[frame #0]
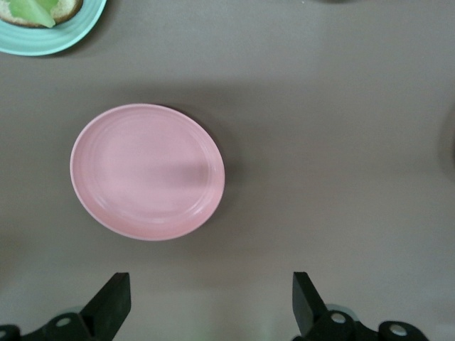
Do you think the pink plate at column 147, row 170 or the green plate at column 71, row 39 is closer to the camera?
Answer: The green plate
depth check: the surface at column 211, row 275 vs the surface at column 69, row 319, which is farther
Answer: The surface at column 211, row 275
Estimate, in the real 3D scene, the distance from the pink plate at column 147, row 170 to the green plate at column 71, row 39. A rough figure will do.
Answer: 18 centimetres
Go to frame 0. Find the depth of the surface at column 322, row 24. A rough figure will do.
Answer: 32 centimetres
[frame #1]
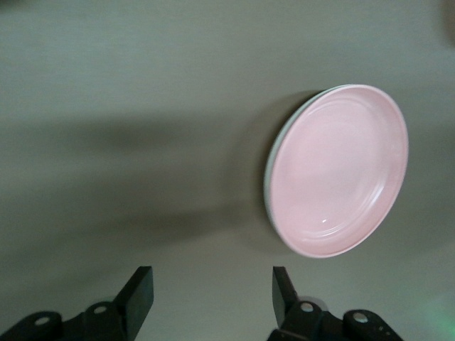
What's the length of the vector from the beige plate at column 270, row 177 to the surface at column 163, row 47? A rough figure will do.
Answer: 16 centimetres
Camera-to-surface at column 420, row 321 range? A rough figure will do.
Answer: 52 centimetres
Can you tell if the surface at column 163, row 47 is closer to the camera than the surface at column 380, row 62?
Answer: Yep
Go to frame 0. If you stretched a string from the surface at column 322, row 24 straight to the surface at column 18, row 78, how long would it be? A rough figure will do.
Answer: 36 centimetres
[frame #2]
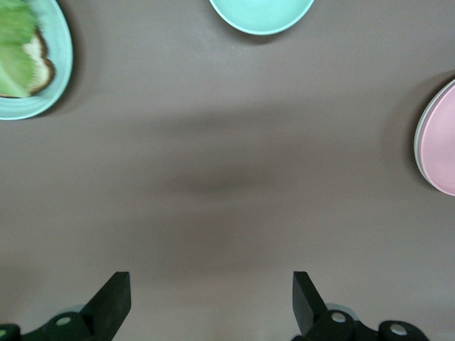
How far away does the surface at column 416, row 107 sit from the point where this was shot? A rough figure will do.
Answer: 41 centimetres
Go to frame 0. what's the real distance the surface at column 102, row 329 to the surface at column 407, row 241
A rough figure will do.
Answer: 52 centimetres
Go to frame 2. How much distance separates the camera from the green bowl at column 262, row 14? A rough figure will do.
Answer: 34 centimetres
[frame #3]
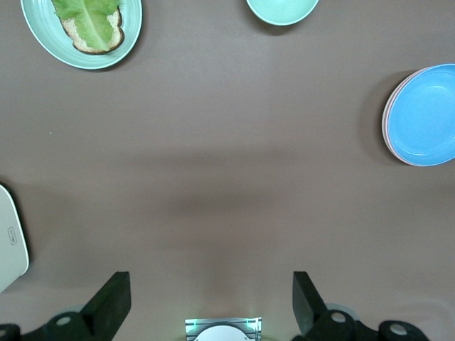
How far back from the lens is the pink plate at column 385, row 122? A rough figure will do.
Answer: 55 centimetres
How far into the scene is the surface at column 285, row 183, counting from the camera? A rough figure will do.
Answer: 60 centimetres
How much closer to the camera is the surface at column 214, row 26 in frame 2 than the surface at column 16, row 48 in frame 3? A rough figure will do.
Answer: 14 centimetres
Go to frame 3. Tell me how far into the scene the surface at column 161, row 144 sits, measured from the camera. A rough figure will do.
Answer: 56 centimetres
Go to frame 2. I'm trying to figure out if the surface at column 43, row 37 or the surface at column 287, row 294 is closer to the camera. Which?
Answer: The surface at column 43, row 37
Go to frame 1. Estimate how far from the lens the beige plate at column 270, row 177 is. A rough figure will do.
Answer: 28 centimetres
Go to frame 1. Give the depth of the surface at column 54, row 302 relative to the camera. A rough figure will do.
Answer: 26 centimetres
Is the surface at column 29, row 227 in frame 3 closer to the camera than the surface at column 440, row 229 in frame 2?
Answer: Nope
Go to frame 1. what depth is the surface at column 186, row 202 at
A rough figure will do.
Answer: 28 centimetres
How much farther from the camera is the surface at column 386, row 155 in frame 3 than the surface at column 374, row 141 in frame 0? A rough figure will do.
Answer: 20 centimetres
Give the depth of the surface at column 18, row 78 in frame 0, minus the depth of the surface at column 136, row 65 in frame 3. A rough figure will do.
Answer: -20 centimetres
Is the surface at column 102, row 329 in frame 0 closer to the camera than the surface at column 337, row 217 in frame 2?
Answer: Yep
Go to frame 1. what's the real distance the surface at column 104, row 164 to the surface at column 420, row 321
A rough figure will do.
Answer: 62 centimetres
